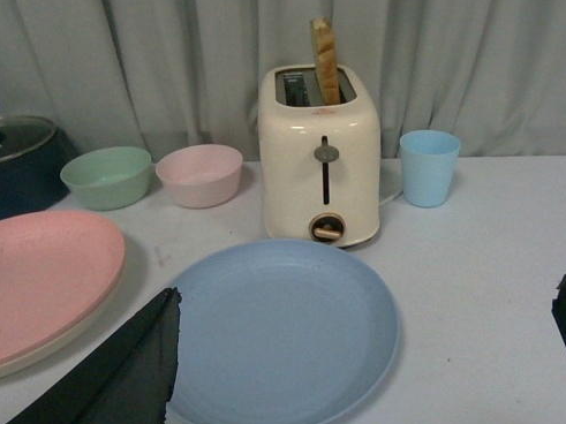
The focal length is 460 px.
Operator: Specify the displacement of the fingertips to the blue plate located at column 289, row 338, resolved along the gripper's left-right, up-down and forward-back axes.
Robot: Left: 28 mm, down: 255 mm, forward: 214 mm.
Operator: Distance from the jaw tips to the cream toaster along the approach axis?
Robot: About 327 mm.
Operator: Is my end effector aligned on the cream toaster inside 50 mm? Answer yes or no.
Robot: No.
